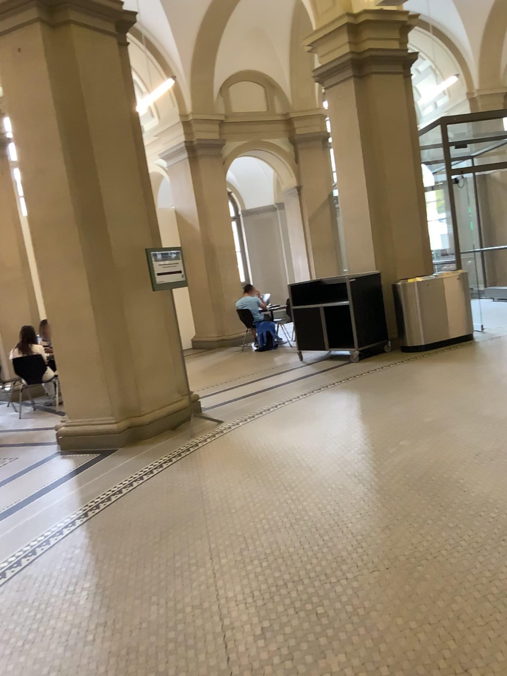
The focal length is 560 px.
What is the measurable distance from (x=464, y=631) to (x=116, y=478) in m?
2.94

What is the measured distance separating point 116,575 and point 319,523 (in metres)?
1.12

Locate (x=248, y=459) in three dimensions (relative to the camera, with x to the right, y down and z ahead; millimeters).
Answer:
(-49, 968, 4426)

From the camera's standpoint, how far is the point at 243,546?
3021 mm

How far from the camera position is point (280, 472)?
4.04m

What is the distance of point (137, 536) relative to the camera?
11.0ft

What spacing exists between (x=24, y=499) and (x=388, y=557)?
2827 mm

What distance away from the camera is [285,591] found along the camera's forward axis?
2.55 m

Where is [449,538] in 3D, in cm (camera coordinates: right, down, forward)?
(95, 99, 276)

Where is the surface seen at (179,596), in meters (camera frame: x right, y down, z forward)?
(-0.35, 1.22, 2.64)

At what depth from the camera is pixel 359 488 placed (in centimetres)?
354

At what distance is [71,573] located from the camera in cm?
304

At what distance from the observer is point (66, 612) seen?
2.67 meters

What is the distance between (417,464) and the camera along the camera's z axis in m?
3.75

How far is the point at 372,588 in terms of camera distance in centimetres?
246
